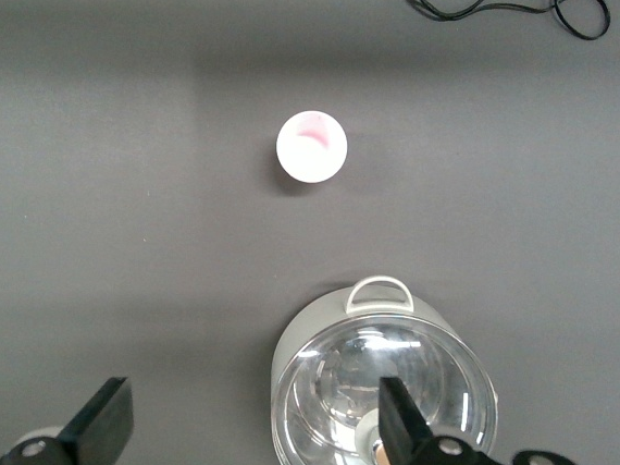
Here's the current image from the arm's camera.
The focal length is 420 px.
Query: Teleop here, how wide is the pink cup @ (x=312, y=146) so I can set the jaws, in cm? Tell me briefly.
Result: The pink cup @ (x=312, y=146) is roughly 8.5 cm across.
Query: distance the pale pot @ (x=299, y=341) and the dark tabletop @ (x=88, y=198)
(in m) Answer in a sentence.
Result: Between the pale pot @ (x=299, y=341) and the dark tabletop @ (x=88, y=198), the distance is 0.336 m.
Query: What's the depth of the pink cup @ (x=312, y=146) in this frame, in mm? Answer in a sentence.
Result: From where the picture was taken, the pink cup @ (x=312, y=146) is about 538 mm away.
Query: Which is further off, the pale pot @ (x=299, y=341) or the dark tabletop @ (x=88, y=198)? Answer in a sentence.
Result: Between the pale pot @ (x=299, y=341) and the dark tabletop @ (x=88, y=198), the more distant from the lens is the dark tabletop.
